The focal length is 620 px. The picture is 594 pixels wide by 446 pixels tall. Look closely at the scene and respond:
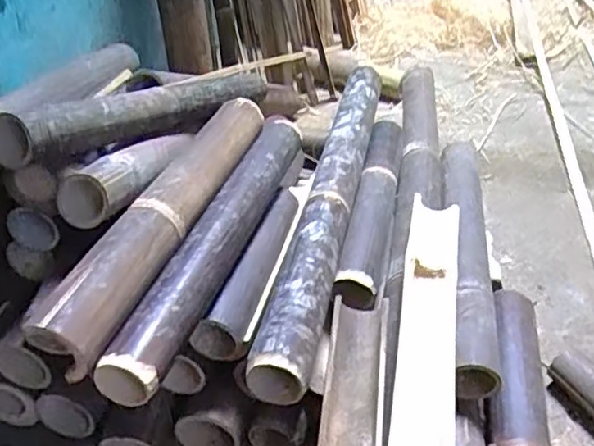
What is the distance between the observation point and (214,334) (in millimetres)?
674

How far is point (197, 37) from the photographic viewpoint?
1.434m

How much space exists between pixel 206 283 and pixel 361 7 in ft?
4.417

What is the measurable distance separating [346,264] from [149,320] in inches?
11.07

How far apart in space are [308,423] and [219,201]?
0.892ft

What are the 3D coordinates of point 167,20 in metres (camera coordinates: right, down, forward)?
(-0.282, -0.442, 1.357)

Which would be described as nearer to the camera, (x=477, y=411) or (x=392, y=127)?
(x=477, y=411)

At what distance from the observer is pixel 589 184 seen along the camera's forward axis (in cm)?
115.4

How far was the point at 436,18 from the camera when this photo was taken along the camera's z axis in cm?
173.3

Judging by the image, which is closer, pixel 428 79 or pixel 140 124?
pixel 140 124

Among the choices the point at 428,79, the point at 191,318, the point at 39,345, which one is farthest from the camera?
the point at 428,79

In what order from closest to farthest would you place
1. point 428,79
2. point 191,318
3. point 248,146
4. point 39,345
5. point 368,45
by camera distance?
point 191,318, point 39,345, point 248,146, point 428,79, point 368,45

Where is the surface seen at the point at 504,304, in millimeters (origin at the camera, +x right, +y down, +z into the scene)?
(272, 107, 816)

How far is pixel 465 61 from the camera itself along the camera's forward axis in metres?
1.598

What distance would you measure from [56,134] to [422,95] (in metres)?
0.721

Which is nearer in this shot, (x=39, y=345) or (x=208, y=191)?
(x=39, y=345)

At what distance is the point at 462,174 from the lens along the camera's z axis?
0.957 metres

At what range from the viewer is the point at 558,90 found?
1.433 meters

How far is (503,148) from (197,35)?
72.6cm

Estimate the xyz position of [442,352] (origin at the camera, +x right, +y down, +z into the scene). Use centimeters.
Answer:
(16.0, 14.2, 68.7)

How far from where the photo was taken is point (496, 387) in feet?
2.341

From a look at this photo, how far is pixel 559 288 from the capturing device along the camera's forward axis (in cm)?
93.3

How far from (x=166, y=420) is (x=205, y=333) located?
113 millimetres
